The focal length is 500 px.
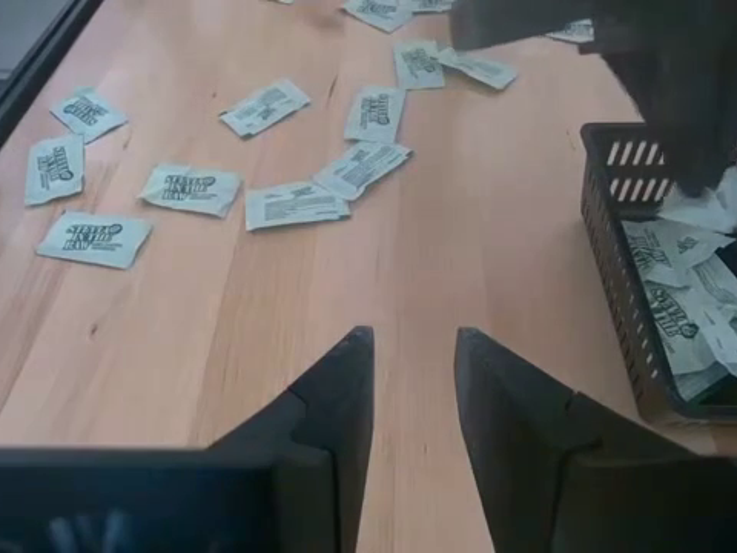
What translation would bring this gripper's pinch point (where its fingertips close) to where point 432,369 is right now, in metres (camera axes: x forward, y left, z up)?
(0.132, -0.021, -0.026)

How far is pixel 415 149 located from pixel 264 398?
19.0 centimetres

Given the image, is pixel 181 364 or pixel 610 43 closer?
pixel 610 43

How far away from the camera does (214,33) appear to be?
42.5 cm

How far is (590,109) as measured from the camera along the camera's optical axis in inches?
13.72

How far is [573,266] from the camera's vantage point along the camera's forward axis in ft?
0.90

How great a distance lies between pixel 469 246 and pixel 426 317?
0.05 m

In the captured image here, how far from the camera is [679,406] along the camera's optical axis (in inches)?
6.84

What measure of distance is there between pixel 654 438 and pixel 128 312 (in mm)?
263

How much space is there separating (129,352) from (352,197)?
0.503 feet

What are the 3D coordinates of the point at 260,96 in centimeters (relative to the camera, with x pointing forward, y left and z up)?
(37.2, 8.1, 13.6)

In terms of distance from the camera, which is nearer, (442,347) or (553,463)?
(553,463)

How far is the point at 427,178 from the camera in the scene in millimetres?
316

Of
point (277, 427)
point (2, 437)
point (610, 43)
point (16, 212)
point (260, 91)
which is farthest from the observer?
point (260, 91)

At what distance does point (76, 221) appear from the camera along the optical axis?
0.30 m

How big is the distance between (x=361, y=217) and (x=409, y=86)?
134mm

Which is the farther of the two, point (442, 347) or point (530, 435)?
point (442, 347)

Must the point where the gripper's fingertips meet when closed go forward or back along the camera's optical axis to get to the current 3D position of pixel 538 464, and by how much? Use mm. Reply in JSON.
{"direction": "back", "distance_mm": 43}

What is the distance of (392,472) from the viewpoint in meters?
0.21

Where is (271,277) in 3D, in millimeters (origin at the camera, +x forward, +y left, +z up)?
(276, 54, 0)

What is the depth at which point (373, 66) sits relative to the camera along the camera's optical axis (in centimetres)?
38.9

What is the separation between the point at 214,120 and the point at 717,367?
1.104 feet

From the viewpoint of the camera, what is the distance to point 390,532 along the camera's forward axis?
0.20 metres

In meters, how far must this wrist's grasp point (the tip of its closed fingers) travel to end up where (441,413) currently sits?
0.13

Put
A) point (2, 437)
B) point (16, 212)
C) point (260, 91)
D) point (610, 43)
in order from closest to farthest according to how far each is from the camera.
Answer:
1. point (610, 43)
2. point (2, 437)
3. point (16, 212)
4. point (260, 91)

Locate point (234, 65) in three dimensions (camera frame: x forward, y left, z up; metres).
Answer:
(0.397, 0.108, 0.170)

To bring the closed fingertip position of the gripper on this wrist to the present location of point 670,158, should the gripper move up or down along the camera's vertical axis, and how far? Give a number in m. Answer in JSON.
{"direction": "up", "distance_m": 0.071}
